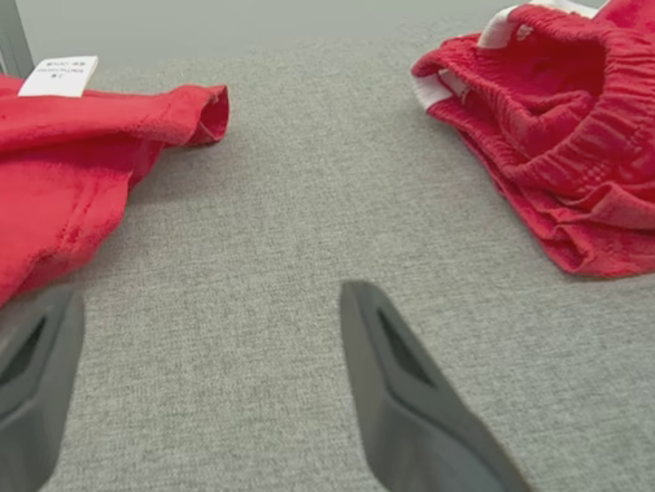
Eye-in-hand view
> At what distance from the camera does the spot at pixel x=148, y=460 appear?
About 16.5 cm.
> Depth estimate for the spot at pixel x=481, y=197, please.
The spot at pixel x=481, y=197 sits about 25.8 cm away.
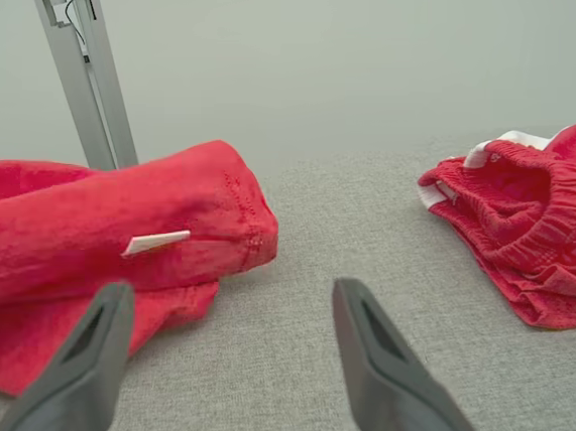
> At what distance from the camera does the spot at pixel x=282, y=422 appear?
About 20.2 cm.
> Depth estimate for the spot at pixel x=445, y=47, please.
The spot at pixel x=445, y=47 sits about 72.1 cm away.
